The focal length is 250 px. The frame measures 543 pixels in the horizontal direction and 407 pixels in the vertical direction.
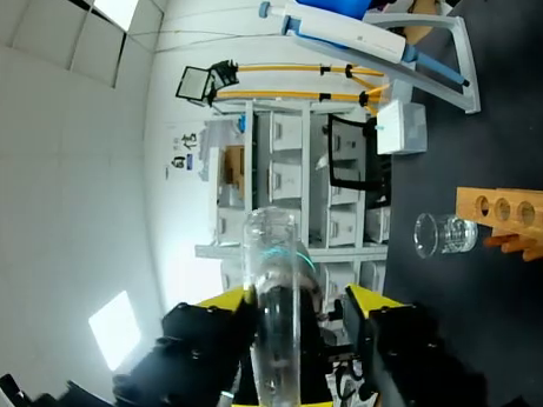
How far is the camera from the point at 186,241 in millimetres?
2479

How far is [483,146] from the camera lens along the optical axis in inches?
9.58

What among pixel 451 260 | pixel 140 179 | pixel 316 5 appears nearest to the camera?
pixel 316 5

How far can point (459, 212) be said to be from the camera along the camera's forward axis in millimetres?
211

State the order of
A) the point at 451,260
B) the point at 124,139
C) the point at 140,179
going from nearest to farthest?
the point at 451,260 < the point at 124,139 < the point at 140,179

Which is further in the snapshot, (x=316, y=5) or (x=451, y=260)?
(x=451, y=260)

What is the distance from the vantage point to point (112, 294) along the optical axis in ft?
6.075

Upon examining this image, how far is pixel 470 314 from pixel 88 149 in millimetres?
2305

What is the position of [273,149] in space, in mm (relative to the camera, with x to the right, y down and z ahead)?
(13, -381, 1746)

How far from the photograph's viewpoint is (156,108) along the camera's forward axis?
7.577 feet

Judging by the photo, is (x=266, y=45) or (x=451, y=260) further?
(x=266, y=45)

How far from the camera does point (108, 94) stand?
1702mm

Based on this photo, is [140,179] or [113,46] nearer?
[113,46]

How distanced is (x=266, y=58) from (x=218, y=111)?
2.286 feet

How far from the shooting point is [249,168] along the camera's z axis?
177.6 centimetres

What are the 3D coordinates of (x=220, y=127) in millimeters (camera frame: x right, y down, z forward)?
(-493, -716, 2264)

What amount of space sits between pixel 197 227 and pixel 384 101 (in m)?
2.234

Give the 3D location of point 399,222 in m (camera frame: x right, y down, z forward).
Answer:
(0.317, 0.050, 0.557)

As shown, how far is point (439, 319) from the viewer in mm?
338

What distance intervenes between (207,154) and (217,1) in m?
1.798

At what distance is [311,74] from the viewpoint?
2.066m

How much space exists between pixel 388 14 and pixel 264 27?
2395mm

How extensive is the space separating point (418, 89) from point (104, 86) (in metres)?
2.276
